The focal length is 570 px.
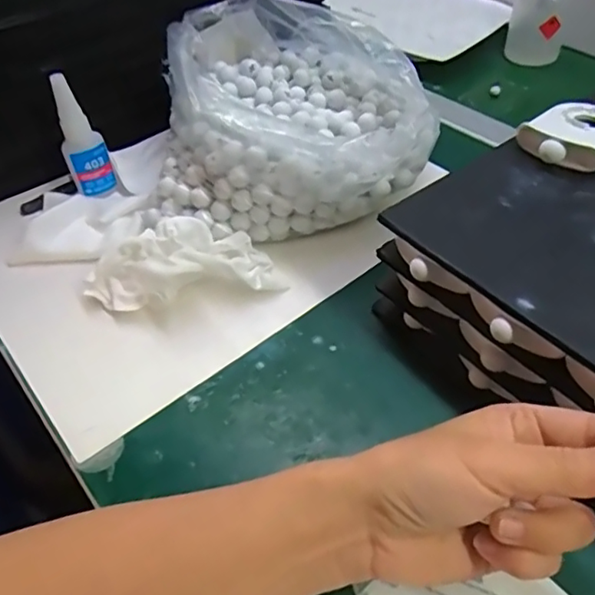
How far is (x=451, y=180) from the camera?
366mm

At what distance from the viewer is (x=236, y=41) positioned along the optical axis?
0.554 meters

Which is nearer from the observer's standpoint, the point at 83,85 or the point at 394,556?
the point at 394,556

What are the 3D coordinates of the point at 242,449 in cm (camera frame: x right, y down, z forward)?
(-3.2, 9.0, 33.9)

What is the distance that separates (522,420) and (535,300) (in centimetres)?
7.0

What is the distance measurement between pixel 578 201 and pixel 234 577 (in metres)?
0.289

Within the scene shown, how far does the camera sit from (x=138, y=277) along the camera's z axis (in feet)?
1.347

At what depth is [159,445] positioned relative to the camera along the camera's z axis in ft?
1.128

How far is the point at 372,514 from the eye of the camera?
235 millimetres

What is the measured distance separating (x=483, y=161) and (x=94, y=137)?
322mm

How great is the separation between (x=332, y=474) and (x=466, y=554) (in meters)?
0.067

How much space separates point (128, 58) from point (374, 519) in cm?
44.8

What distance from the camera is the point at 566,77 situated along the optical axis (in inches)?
26.51

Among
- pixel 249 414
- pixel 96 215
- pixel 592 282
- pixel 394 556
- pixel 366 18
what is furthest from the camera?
pixel 366 18

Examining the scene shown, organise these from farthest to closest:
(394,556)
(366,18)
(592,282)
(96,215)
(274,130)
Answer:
(366,18)
(96,215)
(274,130)
(592,282)
(394,556)

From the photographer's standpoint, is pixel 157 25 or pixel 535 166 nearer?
pixel 535 166

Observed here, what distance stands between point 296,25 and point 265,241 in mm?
209

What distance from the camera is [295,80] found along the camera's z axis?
0.510 metres

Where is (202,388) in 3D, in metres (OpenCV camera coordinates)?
(-0.061, 0.058, 0.368)

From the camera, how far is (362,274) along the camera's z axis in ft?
1.425

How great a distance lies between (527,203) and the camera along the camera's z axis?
349mm

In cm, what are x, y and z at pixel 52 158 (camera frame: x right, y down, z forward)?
(-21.6, -12.3, 50.5)

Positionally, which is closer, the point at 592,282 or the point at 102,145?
the point at 592,282
